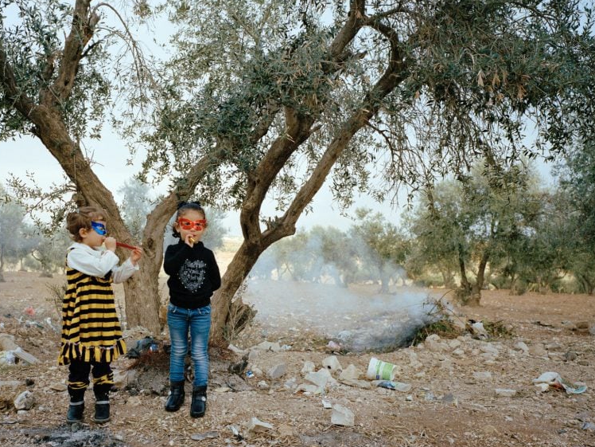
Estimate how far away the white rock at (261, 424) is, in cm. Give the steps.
Edge pixels: (248, 423), (274, 429)
Actual size ≈ 25.0 cm
Apparent size = √((274 - 248)² + (429 - 423)²) = 27 px
Focal length ≈ 540 px
Distance = focal length × actual size / apparent size = 540 × 25.0 / 27 = 500.0 cm
